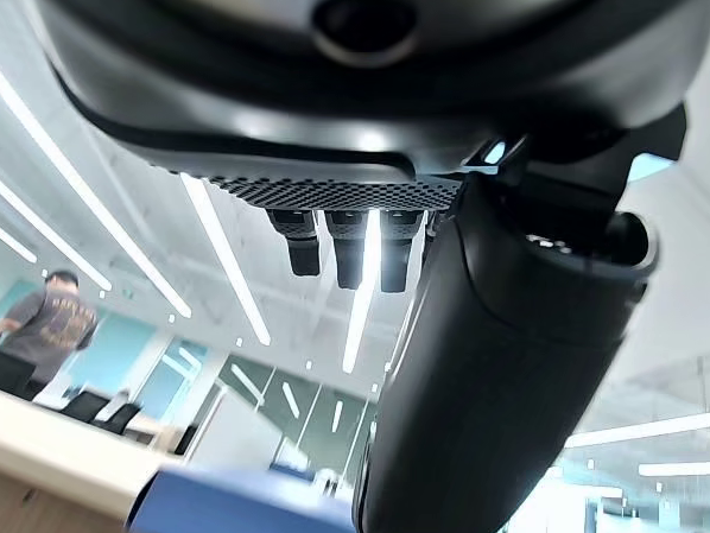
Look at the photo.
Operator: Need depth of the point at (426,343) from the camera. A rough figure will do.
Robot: about 6 centimeters
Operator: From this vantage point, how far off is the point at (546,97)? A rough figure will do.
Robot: about 5 centimeters
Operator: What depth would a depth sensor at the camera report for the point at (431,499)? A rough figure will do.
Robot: about 8 centimeters
